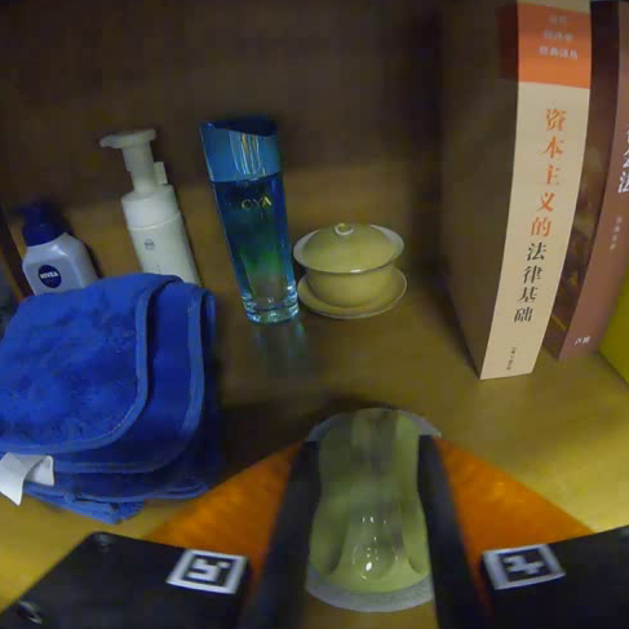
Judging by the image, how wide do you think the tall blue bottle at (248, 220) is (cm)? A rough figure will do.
roughly 5 centimetres

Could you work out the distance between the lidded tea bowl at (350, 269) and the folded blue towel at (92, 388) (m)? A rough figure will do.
roughly 0.19 metres

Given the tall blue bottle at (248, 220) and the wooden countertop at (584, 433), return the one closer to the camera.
the wooden countertop

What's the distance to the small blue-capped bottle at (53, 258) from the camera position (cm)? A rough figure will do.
roughly 28 centimetres

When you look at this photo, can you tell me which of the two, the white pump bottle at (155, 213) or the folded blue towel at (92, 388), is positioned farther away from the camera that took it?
the white pump bottle

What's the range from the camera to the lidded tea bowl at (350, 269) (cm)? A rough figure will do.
roughly 29 centimetres

